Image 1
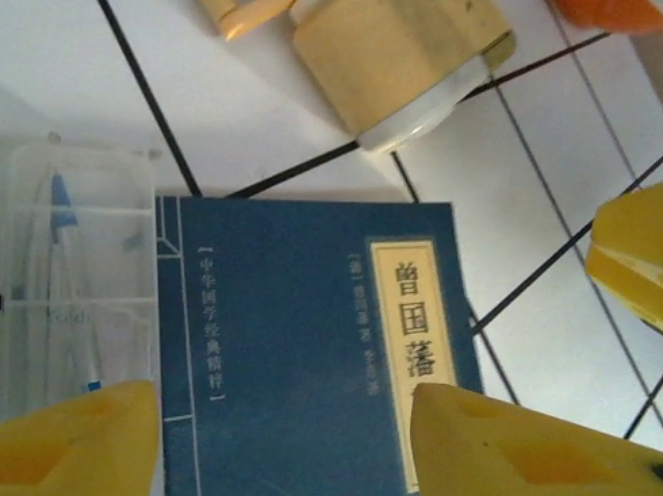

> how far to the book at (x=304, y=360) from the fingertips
about 0.091 m
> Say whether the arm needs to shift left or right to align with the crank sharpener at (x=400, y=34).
right
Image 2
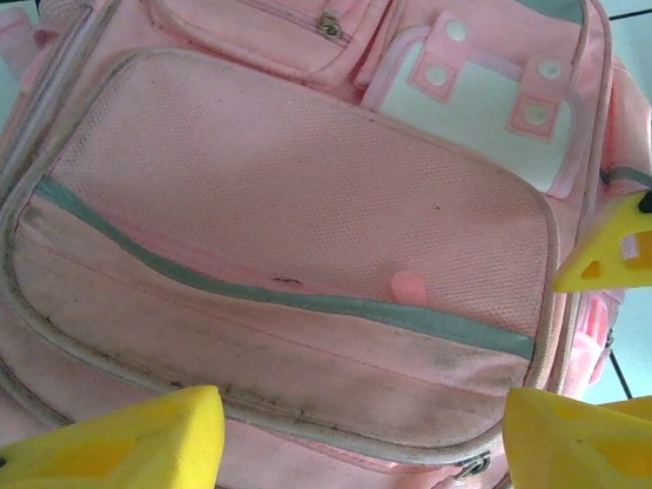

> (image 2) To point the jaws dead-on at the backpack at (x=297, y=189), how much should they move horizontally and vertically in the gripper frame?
left 0.028 m, up 0.000 m
